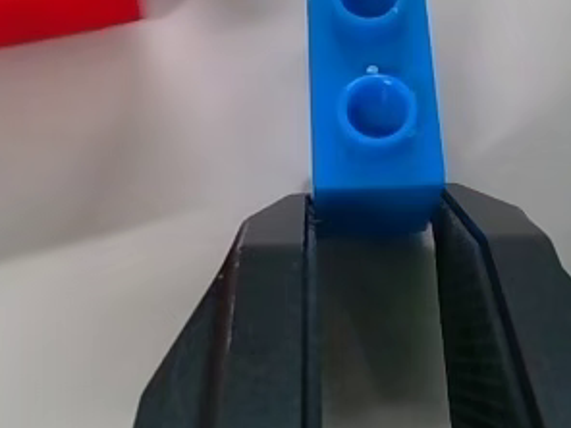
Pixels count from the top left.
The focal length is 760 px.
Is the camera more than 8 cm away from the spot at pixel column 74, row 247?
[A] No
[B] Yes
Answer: B
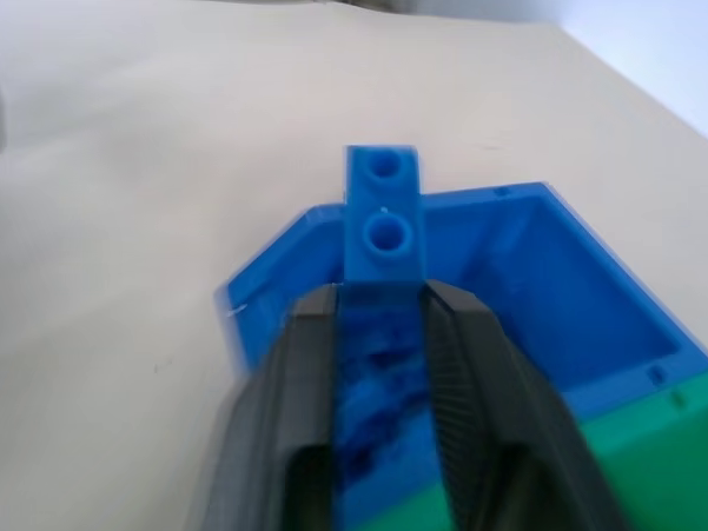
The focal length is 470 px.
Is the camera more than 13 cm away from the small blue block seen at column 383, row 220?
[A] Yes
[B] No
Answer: B
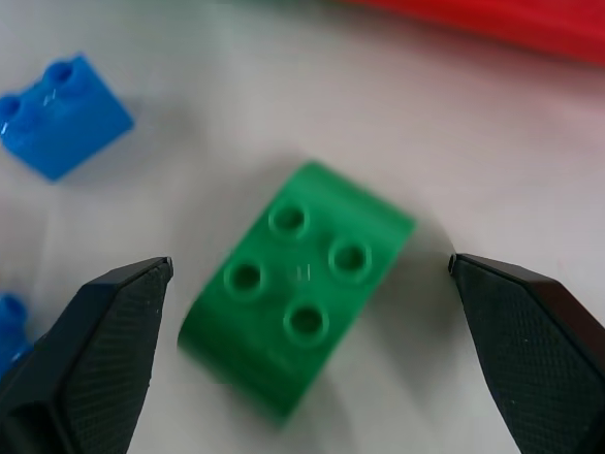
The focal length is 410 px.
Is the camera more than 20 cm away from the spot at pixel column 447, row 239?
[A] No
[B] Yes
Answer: A
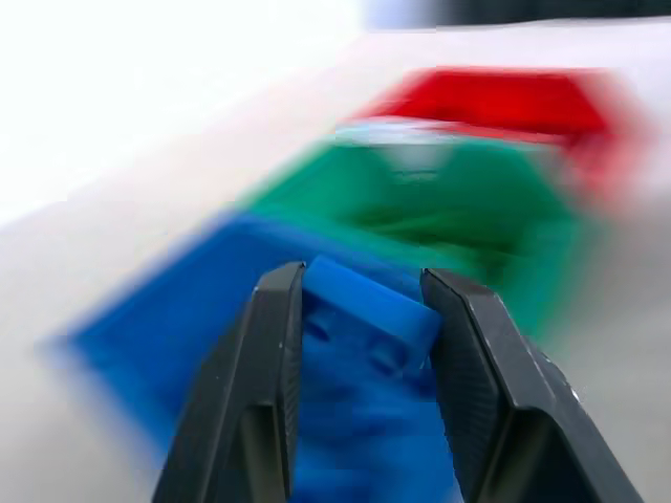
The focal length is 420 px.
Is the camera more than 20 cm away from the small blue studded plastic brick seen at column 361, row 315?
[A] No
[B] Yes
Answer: A
